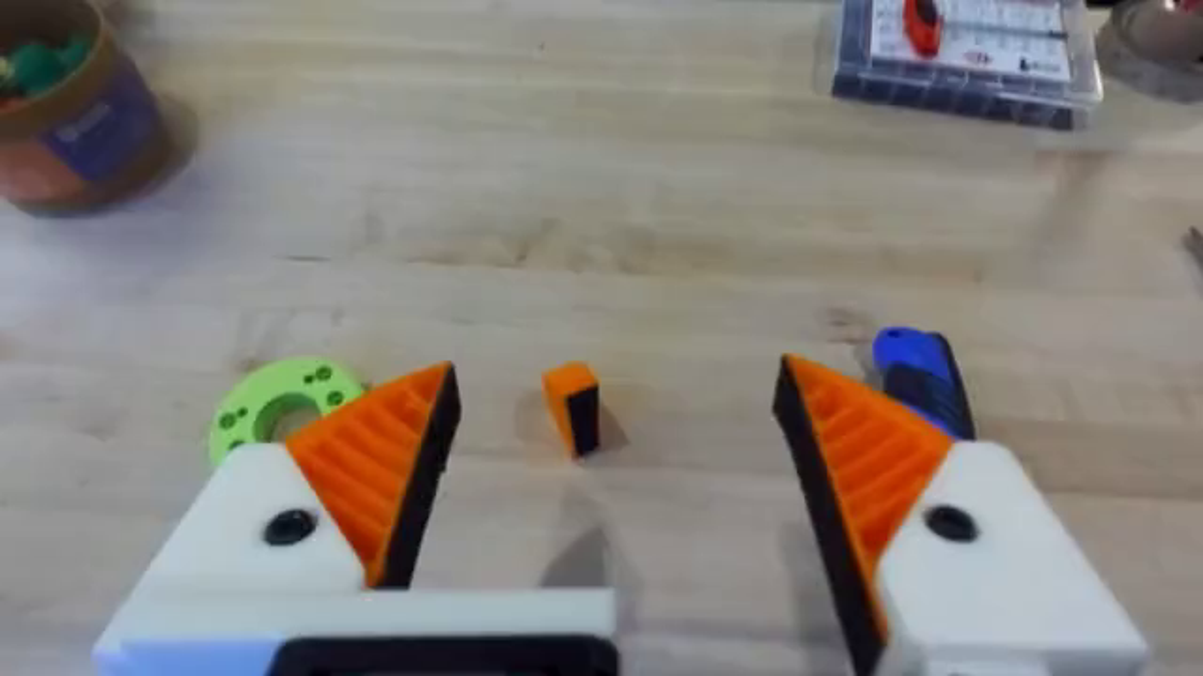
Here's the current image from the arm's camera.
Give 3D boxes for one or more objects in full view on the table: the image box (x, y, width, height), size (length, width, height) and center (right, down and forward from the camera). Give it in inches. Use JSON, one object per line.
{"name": "orange and black block", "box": [543, 362, 57, 96], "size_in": [1.2, 0.9, 3.4], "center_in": [-0.6, 1.6, 14.8]}

